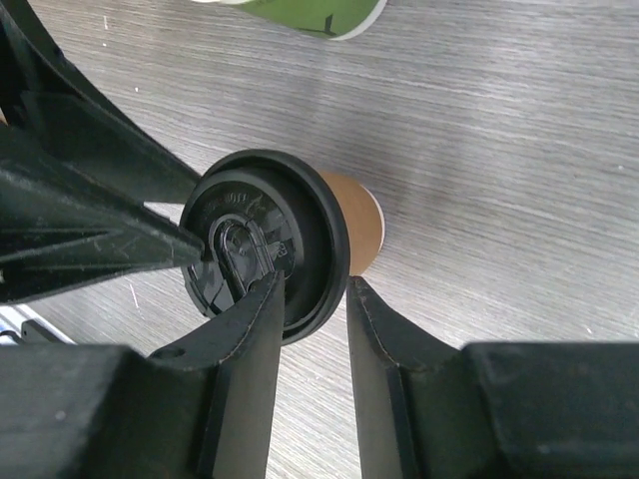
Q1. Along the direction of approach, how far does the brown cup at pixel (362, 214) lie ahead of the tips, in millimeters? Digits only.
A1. 60

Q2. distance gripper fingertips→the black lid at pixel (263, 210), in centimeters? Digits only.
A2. 3.7

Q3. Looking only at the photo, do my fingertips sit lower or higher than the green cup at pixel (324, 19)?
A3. lower

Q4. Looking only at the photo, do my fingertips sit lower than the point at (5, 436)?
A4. no

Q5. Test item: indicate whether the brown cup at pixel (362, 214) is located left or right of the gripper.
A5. right

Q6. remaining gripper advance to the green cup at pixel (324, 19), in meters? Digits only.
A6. 0.127

